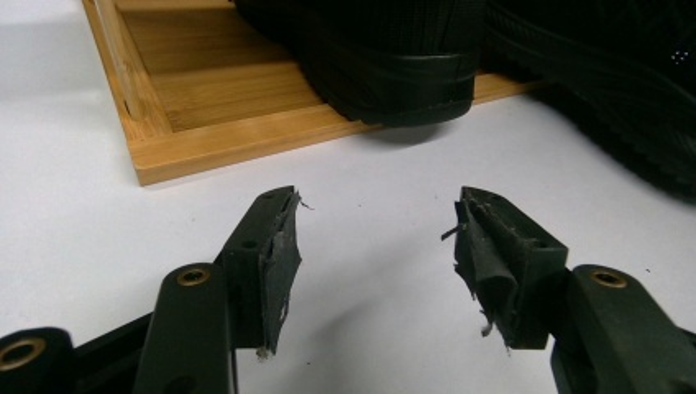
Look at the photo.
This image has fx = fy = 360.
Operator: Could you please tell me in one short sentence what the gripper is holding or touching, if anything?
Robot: The gripper's jaws are open and holding nothing.
Operator: quick q: the spot at <112, 294> under 5.6 centimetres from the cam? Yes or no?
Robot: no
Operator: What is the distance between the camera and the point at <214, 99>? I need it in cm. Use a full sentence.
Robot: The point at <214, 99> has a depth from the camera of 20 centimetres.
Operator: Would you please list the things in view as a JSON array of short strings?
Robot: ["wooden tray", "black shoe", "black shoe", "white surface", "black gripper jaws"]
Operator: From where this photo was taken, how far away is the spot at <168, 187>? I need it in cm. Use a full sentence.
Robot: The spot at <168, 187> is at a depth of 16 centimetres.
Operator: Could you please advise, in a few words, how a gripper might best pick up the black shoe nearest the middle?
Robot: Grip its heel from both sides.
